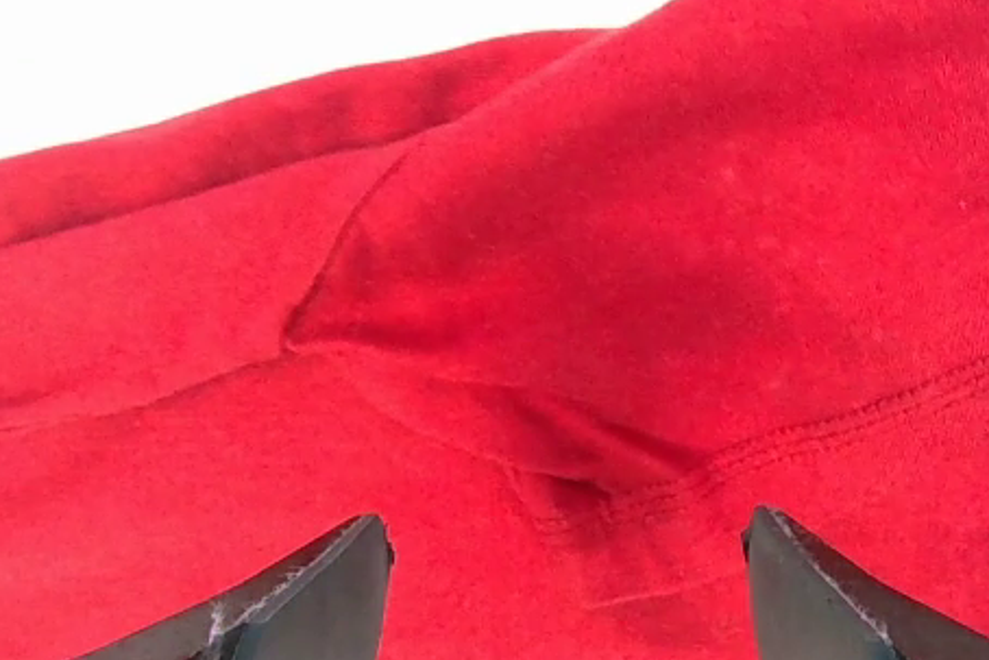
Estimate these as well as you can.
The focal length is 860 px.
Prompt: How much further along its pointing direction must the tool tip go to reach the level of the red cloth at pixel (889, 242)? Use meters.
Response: Along the gripper's pointing direction, the red cloth at pixel (889, 242) lies ahead of the fingertips by 0.056m.

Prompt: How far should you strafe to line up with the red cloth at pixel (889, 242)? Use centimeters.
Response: The side offset from the fingertips to the red cloth at pixel (889, 242) works out to 6.4cm right.

